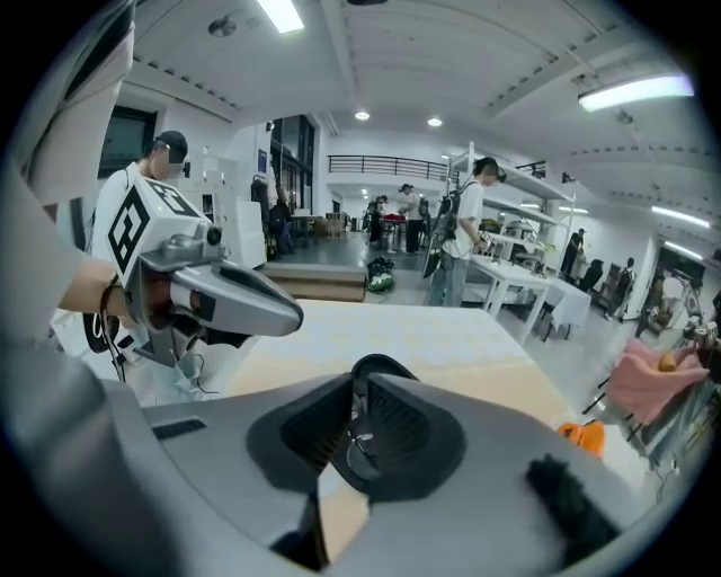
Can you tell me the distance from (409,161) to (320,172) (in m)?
2.452

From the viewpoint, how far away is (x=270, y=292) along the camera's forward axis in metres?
0.155

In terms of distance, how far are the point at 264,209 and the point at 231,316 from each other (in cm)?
324.6

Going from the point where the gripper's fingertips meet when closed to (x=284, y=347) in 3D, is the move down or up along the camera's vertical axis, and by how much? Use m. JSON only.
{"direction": "down", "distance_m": 0.064}

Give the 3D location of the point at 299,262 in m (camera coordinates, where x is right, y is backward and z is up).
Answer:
(-1.128, -2.875, 0.483)

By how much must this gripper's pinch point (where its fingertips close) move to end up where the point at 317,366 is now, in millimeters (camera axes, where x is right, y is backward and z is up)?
(-73, -170, -82)

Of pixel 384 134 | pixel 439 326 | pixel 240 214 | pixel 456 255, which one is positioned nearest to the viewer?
pixel 439 326

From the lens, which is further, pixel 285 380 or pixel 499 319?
pixel 499 319

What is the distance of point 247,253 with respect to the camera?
225.9cm

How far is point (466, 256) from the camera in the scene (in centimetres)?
137.5

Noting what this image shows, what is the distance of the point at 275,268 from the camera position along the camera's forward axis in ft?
8.519

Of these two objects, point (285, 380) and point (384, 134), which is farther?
point (384, 134)

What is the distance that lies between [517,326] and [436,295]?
4.124ft

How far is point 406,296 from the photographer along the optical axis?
2.541 m

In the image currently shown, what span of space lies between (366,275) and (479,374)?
2448 mm

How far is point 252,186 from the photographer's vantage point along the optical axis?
2.285m

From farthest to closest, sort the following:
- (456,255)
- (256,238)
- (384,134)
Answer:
(384,134) > (256,238) > (456,255)

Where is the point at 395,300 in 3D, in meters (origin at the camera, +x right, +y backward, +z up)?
(0.478, -2.427, -0.160)

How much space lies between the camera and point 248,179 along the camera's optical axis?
2234 millimetres

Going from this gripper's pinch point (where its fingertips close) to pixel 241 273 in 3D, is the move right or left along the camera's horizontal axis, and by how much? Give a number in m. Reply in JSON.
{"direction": "left", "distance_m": 0.127}

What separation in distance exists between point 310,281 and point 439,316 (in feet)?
7.595

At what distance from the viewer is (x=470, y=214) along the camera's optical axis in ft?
3.835

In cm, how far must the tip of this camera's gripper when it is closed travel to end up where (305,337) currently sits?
27.0

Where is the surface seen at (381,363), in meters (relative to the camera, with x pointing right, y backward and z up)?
(0.028, -0.248, -0.114)

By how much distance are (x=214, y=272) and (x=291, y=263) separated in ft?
9.590

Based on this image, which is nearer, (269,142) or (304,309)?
(304,309)

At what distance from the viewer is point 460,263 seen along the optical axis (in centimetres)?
141.7
